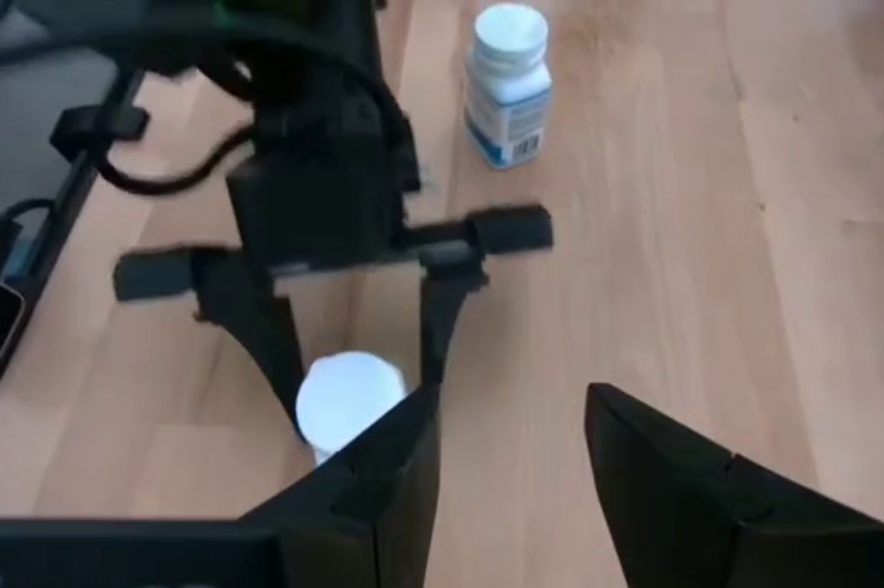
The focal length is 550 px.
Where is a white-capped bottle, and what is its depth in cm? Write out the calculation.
Pixel: (508, 93)
Edge pixels: (467, 86), (551, 86)
Span in pixels = 551 - 467 = 84 px
Actual span ≈ 4.8 cm
Depth = focal length * actual span / span in pixels = 550 * 4.8 / 84 = 31.4 cm
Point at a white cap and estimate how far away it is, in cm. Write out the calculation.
Pixel: (351, 387)
Edge pixels: (299, 427), (385, 361)
Span in pixels = sqrt((385 - 299)^2 + (427 - 361)^2) = 108 px
Actual span ≈ 3.9 cm
Depth = focal length * actual span / span in pixels = 550 * 3.9 / 108 = 19.9 cm
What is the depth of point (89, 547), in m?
0.035
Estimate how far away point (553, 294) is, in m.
0.312
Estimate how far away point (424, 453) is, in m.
0.081
